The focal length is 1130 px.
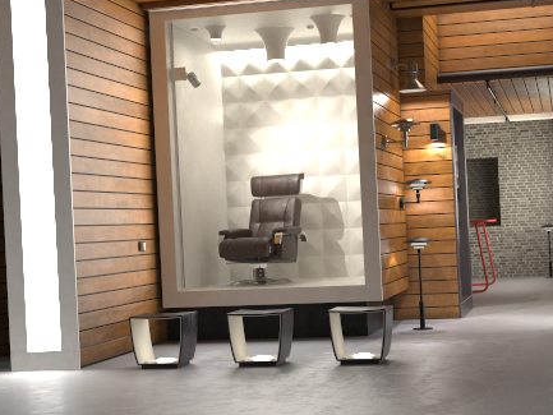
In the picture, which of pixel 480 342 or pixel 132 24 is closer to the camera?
pixel 480 342

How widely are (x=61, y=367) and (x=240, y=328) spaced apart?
140cm

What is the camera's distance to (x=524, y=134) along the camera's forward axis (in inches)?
742

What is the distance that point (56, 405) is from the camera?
6.79 meters

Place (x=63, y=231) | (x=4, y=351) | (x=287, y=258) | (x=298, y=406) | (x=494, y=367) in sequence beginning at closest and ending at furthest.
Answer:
(x=298, y=406) < (x=494, y=367) < (x=63, y=231) < (x=4, y=351) < (x=287, y=258)

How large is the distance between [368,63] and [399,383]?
12.2ft

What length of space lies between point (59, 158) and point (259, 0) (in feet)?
8.07

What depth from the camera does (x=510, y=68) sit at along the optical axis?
40.3 ft

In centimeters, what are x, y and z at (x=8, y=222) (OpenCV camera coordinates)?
(-205, 12, 875)

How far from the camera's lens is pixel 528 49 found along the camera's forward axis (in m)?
12.5

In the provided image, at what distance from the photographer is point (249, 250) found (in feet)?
35.1

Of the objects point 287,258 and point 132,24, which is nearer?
point 132,24

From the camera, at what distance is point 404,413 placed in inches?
231

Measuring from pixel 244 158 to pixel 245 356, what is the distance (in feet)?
12.4

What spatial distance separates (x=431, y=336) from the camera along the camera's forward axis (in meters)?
9.70

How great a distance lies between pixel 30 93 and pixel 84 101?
1.46 ft

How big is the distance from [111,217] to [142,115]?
121 centimetres

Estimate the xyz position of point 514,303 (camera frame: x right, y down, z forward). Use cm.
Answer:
(275, 111, 1297)

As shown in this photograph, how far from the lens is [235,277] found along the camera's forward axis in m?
11.8

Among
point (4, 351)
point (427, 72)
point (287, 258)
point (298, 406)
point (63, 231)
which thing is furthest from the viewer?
point (427, 72)

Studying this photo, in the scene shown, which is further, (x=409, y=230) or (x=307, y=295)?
(x=409, y=230)

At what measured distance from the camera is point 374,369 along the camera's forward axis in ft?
25.2

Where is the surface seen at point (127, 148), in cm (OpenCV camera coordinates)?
(-128, -50, 975)
